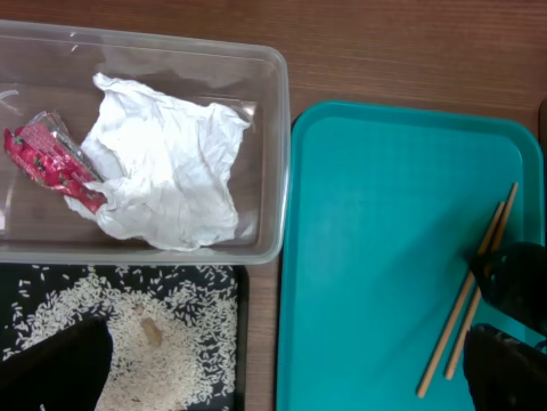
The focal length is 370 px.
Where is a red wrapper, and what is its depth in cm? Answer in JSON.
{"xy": [41, 148], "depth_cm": 34.3}
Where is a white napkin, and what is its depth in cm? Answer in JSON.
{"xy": [160, 146], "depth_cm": 37.3}
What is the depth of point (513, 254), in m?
0.342
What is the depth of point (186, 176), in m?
0.379
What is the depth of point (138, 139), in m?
0.368
